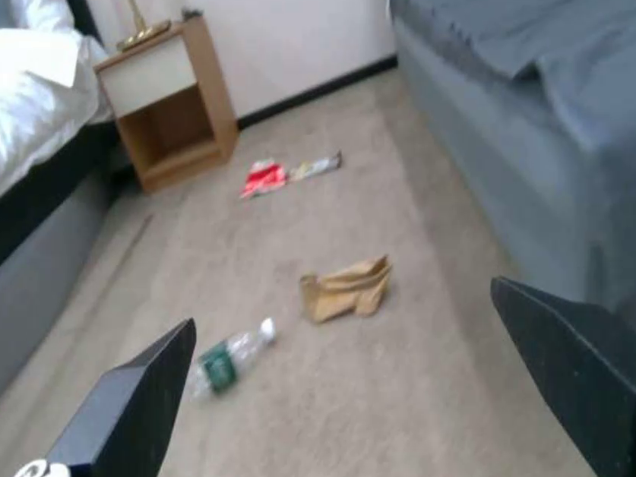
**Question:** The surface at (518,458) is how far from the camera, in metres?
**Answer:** Depth: 0.462m.

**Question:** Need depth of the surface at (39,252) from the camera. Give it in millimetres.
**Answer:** About 1110mm from the camera.

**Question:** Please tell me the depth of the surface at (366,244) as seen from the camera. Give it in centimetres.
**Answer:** It's 87.6cm away.

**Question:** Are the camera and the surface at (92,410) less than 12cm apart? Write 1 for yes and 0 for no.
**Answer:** 1

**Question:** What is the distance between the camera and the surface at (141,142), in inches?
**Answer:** It's roughly 64.8in from the lens.

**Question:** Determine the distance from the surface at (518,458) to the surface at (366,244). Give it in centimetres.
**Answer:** Close to 47.9cm.

